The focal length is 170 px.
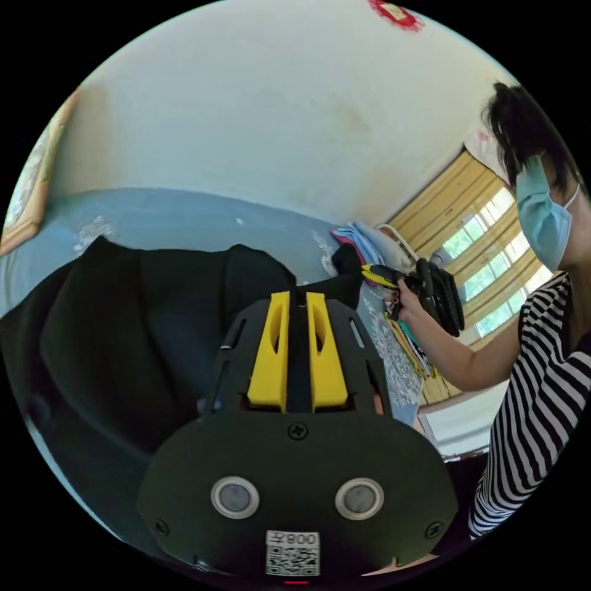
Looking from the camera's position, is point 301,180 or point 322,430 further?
point 301,180

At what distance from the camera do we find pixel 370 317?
0.634 metres

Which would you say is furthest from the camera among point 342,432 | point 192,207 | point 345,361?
point 192,207

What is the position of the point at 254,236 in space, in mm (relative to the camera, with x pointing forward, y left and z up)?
(471, 128, 188)

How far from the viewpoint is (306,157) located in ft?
1.714

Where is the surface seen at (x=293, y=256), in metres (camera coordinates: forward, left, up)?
(0.535, 0.016, 0.143)

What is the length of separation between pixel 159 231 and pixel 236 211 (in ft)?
0.869

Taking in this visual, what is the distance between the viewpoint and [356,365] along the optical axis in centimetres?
7.4

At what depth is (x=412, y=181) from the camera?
3.224 ft

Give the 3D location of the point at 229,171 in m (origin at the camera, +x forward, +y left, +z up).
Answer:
(0.434, 0.222, 0.417)

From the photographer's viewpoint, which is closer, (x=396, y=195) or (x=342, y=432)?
(x=342, y=432)

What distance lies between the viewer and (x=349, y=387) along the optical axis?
0.213 feet

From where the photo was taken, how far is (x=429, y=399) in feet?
4.852

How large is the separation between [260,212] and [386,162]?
2.602 ft

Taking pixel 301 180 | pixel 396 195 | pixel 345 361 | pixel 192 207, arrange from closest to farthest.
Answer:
pixel 345 361 < pixel 192 207 < pixel 301 180 < pixel 396 195

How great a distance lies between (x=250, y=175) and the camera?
487 millimetres

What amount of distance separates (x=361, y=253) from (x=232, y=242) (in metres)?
0.575

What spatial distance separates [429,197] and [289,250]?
1.528 m

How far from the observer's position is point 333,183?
707 millimetres

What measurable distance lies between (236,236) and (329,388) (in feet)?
1.492

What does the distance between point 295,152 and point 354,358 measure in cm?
69.2

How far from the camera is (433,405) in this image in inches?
55.39

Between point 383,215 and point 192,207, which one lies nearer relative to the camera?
point 192,207
